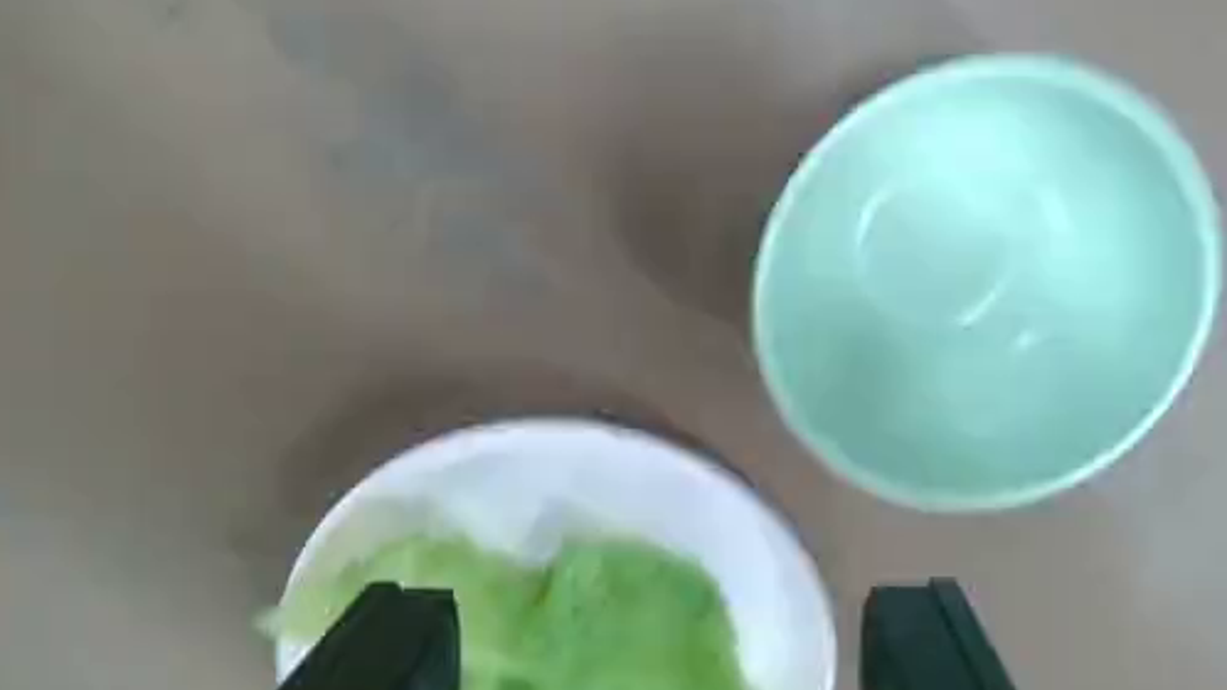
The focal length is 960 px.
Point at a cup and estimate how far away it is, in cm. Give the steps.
Position in the image: (986, 279)
Endpoints: (752, 284), (1220, 284)
Apparent size = 1220 - 752 = 468 px
Actual size ≈ 12.6 cm
Depth = focal length * actual size / apparent size = 960 * 12.6 / 468 = 25.8 cm
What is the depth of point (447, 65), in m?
0.273
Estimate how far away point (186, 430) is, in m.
0.306
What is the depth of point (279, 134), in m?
0.278
